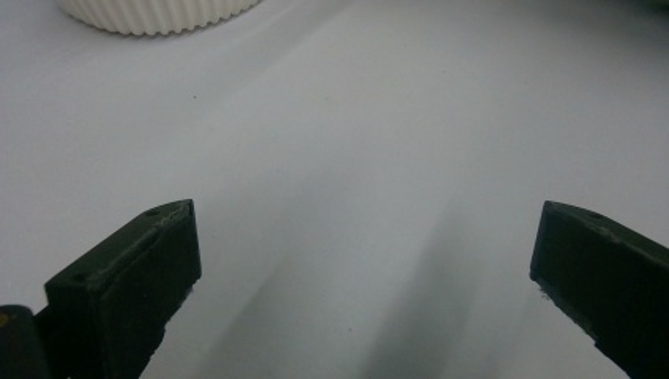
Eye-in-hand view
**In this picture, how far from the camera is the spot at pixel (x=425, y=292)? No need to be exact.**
Its depth is about 13 cm.

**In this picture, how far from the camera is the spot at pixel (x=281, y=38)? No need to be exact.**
Its depth is about 21 cm.

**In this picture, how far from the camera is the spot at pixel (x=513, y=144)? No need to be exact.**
Its depth is about 17 cm.

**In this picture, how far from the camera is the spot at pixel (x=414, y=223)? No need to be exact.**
Its depth is about 14 cm.

